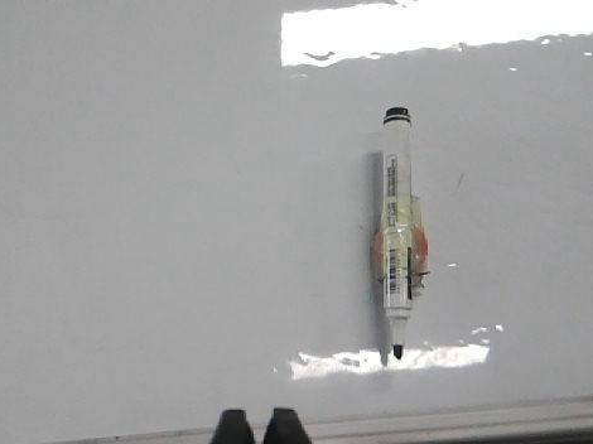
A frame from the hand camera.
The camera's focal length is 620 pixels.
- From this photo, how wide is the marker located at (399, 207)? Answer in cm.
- I'd say 1.6 centimetres.
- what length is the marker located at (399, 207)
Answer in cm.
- I make the marker located at (399, 207) about 13.7 centimetres.
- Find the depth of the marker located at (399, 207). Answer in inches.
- Close to 13.0 inches.
